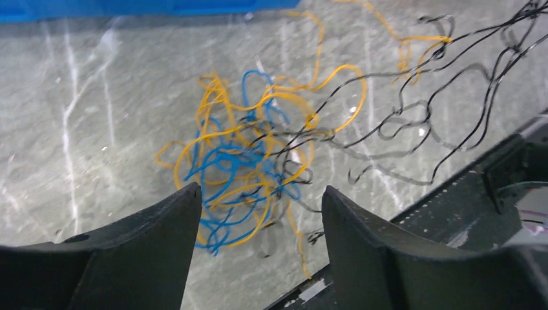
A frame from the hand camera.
The axial distance from the jaws to the blue bin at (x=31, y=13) is 10 centimetres.
To grasp the blue bin, the jaws have to slide left.
